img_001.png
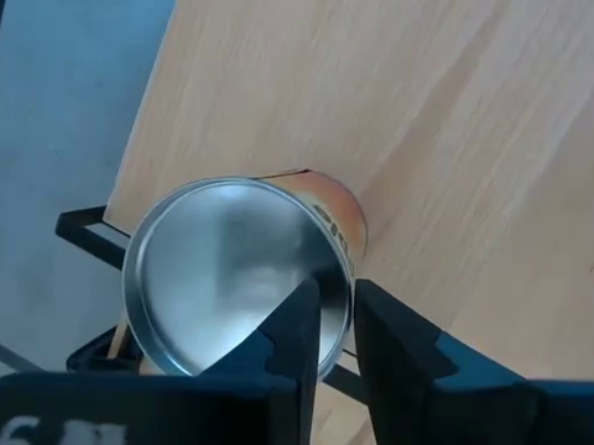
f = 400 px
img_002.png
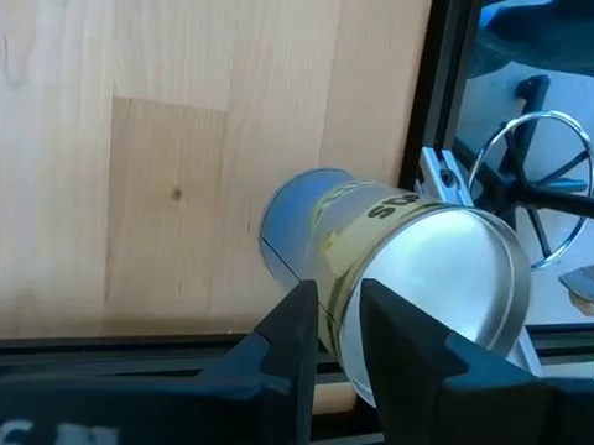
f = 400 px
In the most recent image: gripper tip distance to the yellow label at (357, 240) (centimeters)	2.1
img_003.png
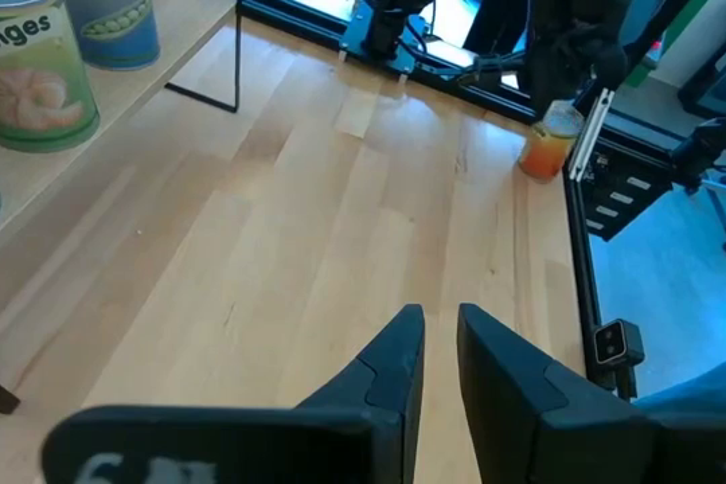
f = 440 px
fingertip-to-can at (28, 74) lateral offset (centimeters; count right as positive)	-22.4
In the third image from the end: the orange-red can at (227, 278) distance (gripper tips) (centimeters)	3.4
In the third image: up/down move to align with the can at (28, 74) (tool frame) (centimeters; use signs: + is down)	-6.4
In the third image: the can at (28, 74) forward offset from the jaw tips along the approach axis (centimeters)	17.2
